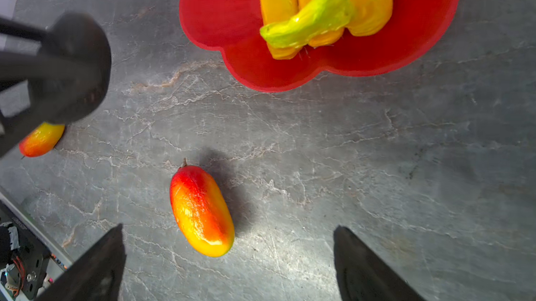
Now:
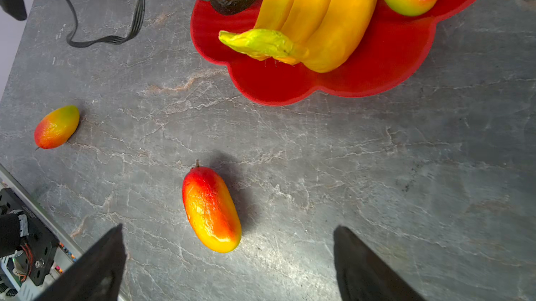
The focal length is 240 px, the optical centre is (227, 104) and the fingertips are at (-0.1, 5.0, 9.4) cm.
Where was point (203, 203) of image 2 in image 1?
[192, 205]
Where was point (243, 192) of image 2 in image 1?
[235, 190]
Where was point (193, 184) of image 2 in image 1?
[180, 185]
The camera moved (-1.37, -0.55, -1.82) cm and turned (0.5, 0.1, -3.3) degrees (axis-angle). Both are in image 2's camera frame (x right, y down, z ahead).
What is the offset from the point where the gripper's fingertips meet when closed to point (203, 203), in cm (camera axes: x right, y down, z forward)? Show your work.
Same point in image 1: (192, 205)
Lens distortion: small
Corrected for the turn = (192, 205) rotated by (-0.5, -0.1, 3.3) degrees = (186, 205)
Parallax in x = 186 - 203 = -17 px
Pixels from centre = 186 - 227 = -41 px
Depth = (focal length * move right - pixels from centre * move ahead) / parallax = (240 * (-1.37) - (-41) * (-1.82)) / (-17) = (-328.8 - 74.62) / (-17) = -403.42 / (-17) = 23.7 cm
Right of the camera ~ -2.4 cm
Down from the camera ~ 9.2 cm
From the fingertips = (right, down, depth) - fingertips = (-2.4, 9.2, 23.7) - (-0.1, 5.0, 9.4) = (-2.3, 4.2, 14.3) cm
If I closed now, would that point be between the fingertips? no
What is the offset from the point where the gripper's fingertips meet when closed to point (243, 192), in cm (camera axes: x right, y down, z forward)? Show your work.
Same point in image 1: (235, 190)
Lens distortion: small
Corrected for the turn = (235, 190) rotated by (-0.5, -0.1, 3.3) degrees = (230, 193)
Parallax in x = 230 - 243 = -13 px
Pixels from centre = 230 - 227 = 3 px
Depth = (focal length * move right - pixels from centre * move ahead) / parallax = (240 * (-1.37) - 3 * (-1.82)) / (-13) = (-328.8 - (-5.46)) / (-13) = -323.34 / (-13) = 24.9 cm
Right of the camera ~ 1.6 cm
Down from the camera ~ 8.5 cm
From the fingertips = (right, down, depth) - fingertips = (1.6, 8.5, 24.9) - (-0.1, 5.0, 9.4) = (1.7, 3.5, 15.5) cm
If I closed now, would that point be between the fingertips? no
